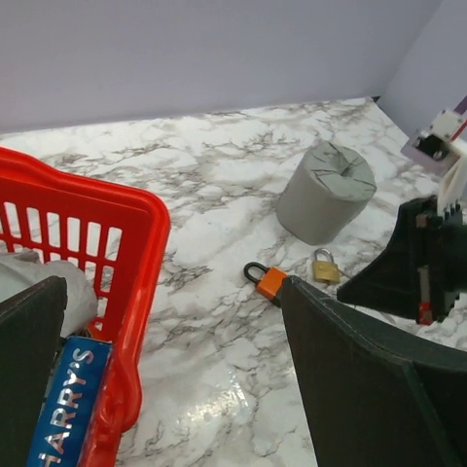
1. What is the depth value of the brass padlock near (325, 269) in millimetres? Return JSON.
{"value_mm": 548}
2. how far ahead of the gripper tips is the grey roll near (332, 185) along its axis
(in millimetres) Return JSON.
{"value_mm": 292}
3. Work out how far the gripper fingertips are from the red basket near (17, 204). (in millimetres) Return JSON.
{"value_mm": 185}
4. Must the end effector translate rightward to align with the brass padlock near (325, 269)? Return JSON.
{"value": true}
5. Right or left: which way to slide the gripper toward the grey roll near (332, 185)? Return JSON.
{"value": "right"}
